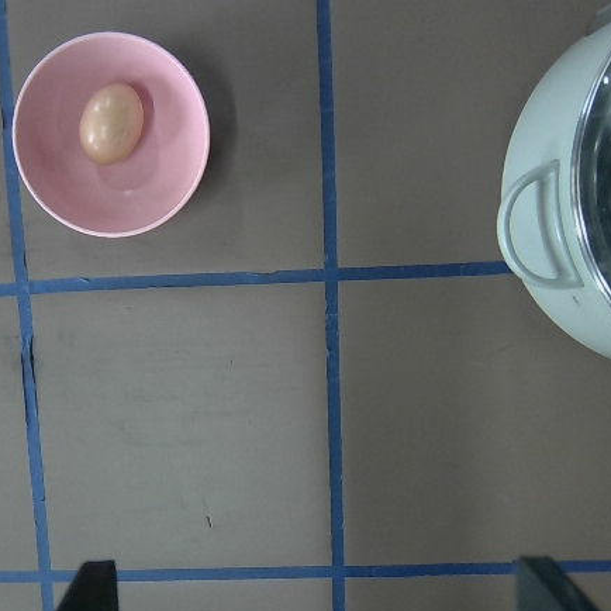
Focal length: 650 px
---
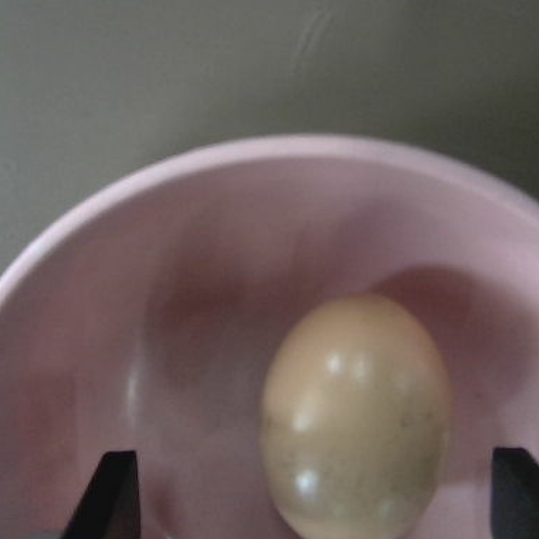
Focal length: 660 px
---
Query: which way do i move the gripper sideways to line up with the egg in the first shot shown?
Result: left
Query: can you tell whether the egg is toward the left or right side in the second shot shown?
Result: right
